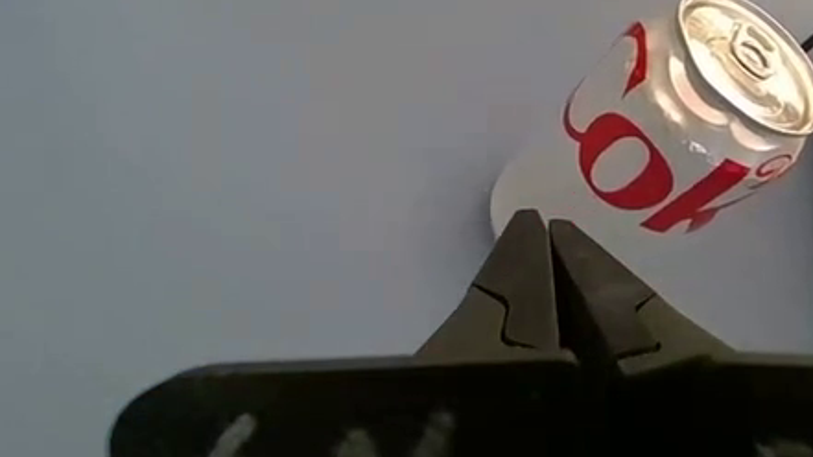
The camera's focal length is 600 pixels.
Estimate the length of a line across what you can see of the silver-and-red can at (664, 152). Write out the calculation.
Actual size ~ 6.0 cm
Edges: (583, 80), (726, 207)
Size in pixels = sqrt((726 - 583)**2 + (207 - 80)**2) = 191 px
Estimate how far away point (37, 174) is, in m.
0.192
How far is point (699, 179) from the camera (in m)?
0.173
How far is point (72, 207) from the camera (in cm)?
19.1
